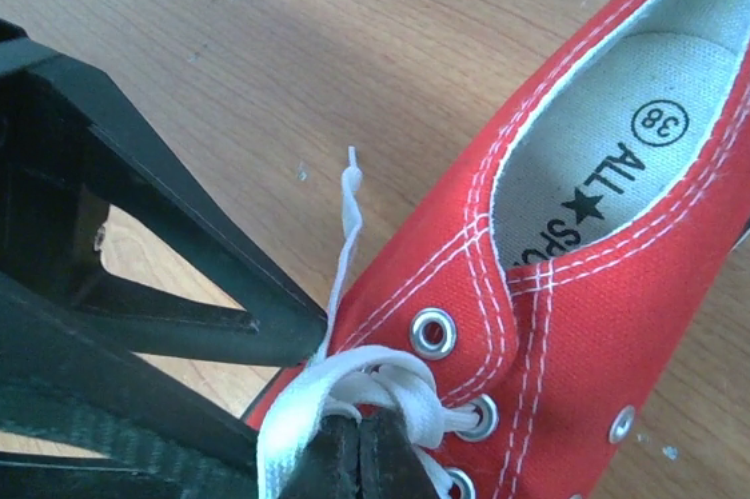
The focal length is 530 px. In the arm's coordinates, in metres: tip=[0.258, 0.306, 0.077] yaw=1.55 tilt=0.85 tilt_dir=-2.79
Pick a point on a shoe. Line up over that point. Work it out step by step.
Shoe: pixel (547, 278)
Where the gripper would land: (357, 439)
Gap right in the image ≈ 0.035 m
Gap up in the image ≈ 0.028 m
Image right, in the arm's axes = (cos(yaw), sin(yaw)) = (cos(1.55), sin(1.55)) = (0.021, 1.000)
Image up, in the arm's axes = (-sin(yaw), cos(yaw)) = (-1.000, 0.021)
Move = gap right × image right + gap up × image up = 0.035 × (0.021, 1.000) + 0.028 × (-1.000, 0.021) = (-0.027, 0.036) m
New position = tip + move = (0.258, 0.306) + (-0.027, 0.036) = (0.231, 0.342) m
Distance to move = √((-0.027)² + 0.036²) = 0.045 m
Lined up to begin with (within 0.02 m)? 0.045 ≥ 0.02, so no
